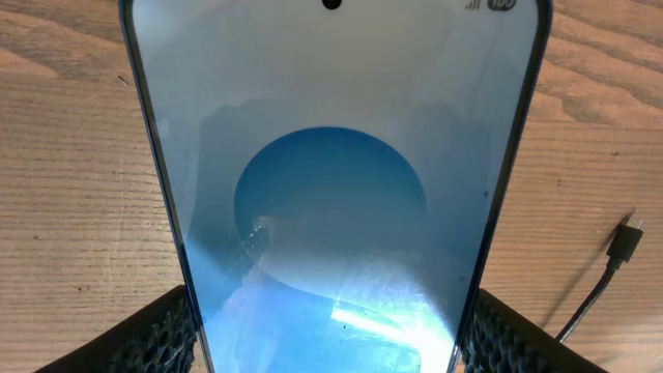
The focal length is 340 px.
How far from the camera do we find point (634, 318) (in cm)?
25.6

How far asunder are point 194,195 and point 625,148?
242 millimetres

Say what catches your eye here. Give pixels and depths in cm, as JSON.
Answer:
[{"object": "phone", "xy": [332, 187], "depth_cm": 7.2}]

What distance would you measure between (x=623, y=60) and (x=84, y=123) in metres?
0.268

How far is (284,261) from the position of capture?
0.080 meters

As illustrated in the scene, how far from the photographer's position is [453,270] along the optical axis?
0.080 meters

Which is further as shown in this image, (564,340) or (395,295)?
(564,340)

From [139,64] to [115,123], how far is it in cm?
9.9

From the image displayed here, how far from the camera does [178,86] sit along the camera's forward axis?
6.5 centimetres

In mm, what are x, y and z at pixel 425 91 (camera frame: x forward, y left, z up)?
(63, -17, 18)

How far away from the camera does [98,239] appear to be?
159 millimetres

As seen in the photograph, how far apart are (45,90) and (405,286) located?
15.8cm

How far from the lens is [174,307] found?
0.267 ft

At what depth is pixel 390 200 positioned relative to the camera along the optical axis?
0.073 metres

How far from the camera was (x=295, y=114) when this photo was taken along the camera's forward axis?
65 millimetres

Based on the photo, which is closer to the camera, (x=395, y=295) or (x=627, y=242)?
(x=395, y=295)

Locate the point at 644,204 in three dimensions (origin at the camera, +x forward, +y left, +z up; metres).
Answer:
(0.219, -0.204, -0.012)

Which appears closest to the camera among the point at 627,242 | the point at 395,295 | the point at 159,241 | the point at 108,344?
the point at 108,344
